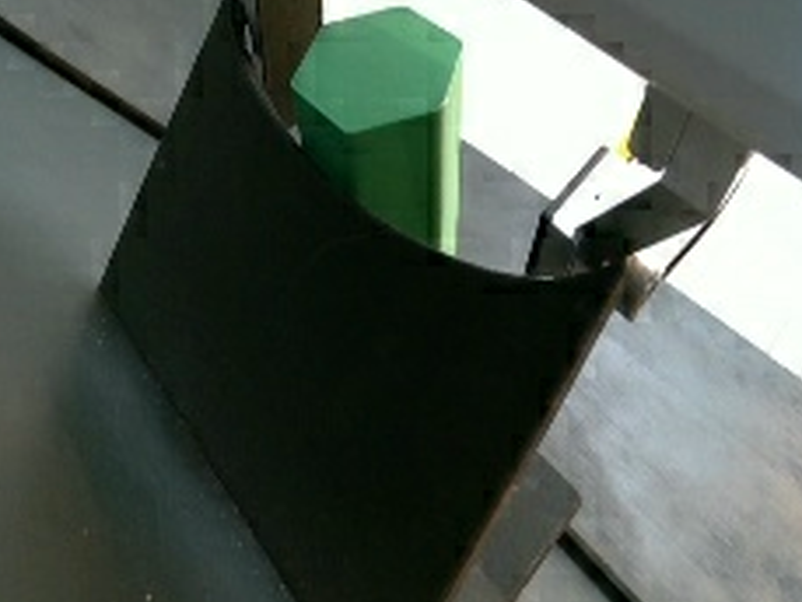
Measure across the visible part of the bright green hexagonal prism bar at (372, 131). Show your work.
True span ≈ 3.5 cm
Endpoints: (302, 131), (457, 131)
Span in pixels = 457 − 302 = 155 px
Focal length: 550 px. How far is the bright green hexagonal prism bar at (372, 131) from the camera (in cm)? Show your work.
Depth = focal length × true span ÷ span in pixels = 550 × 3.5 ÷ 155 = 12.4 cm
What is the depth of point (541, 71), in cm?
57.6
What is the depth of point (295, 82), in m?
0.128
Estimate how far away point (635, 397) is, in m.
0.346
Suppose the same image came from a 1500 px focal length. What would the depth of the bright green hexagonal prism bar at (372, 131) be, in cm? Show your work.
Depth = focal length × true span ÷ span in pixels = 1500 × 3.5 ÷ 155 = 33.9 cm
